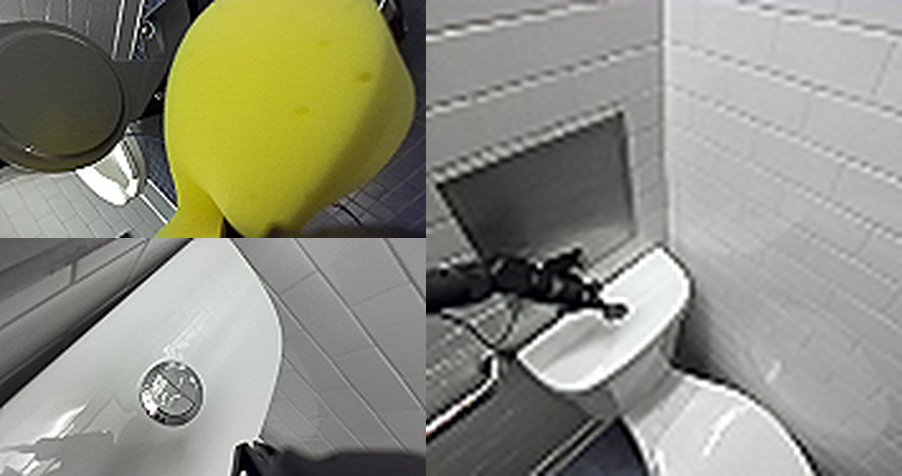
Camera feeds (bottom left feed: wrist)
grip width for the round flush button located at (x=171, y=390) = 6 centimeters
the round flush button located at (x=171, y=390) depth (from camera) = 21 centimeters
